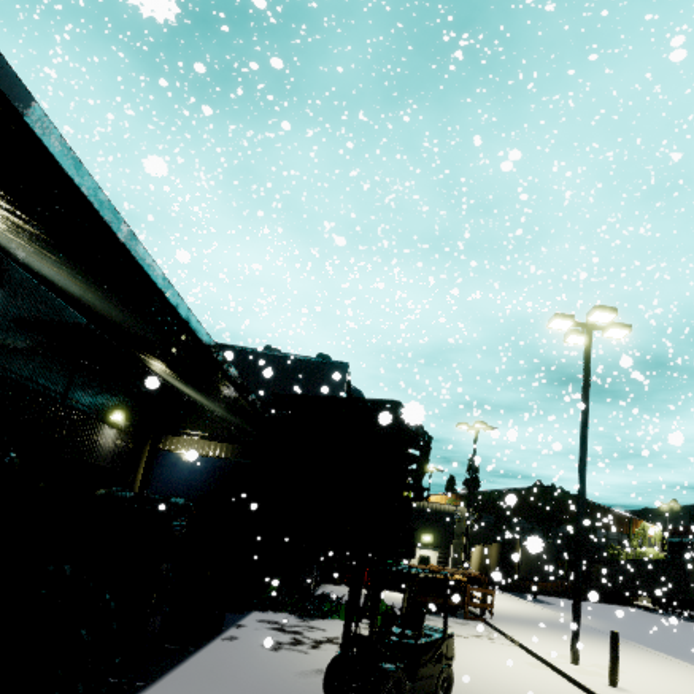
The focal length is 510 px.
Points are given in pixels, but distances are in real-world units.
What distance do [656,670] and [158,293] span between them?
15338 mm

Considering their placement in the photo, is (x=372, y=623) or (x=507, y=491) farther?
(x=507, y=491)

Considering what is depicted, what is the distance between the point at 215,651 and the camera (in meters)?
10.2

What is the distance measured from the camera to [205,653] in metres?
10.00

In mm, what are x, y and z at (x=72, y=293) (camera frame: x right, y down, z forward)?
(-5855, -1005, 12068)

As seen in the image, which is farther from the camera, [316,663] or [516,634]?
[516,634]

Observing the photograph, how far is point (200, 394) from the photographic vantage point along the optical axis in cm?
1743

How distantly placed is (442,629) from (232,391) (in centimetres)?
672

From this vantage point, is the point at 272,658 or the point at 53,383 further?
the point at 53,383

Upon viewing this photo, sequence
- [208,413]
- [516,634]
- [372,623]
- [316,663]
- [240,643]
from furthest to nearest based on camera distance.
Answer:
1. [208,413]
2. [516,634]
3. [240,643]
4. [316,663]
5. [372,623]

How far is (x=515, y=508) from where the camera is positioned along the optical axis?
47.7 metres

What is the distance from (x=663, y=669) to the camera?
1234cm

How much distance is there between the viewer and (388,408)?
7.02 m

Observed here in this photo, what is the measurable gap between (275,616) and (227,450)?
861cm

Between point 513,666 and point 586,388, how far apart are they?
8.04m

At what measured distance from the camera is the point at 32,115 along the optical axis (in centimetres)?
450

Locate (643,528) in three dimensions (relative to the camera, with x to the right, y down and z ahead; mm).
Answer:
(30185, 18561, 46482)

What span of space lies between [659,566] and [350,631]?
124 ft

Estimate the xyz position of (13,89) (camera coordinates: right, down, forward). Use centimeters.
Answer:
(-237, -180, 429)

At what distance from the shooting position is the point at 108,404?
18381mm

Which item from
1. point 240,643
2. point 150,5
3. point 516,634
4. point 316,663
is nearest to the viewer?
point 150,5

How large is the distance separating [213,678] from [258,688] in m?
0.85

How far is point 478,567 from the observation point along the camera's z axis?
42501 millimetres
